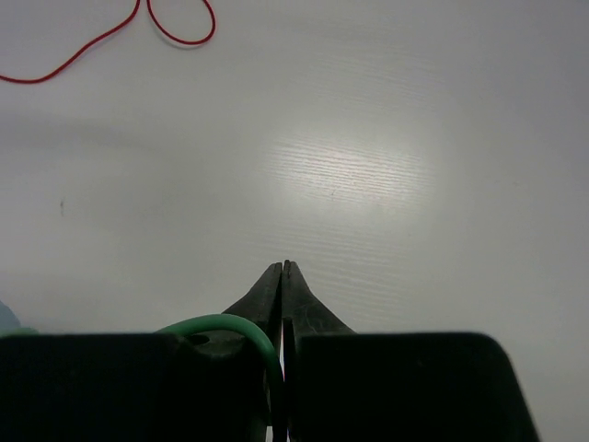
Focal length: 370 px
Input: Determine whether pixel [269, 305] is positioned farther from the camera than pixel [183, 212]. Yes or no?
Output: no
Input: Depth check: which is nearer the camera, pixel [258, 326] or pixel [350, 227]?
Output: pixel [258, 326]
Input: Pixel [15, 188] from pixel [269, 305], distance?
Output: I'd say 0.34 m.
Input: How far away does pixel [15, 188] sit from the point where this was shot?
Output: Roughly 0.33 m from the viewpoint.
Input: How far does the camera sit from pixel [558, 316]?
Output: It's about 0.35 m away.
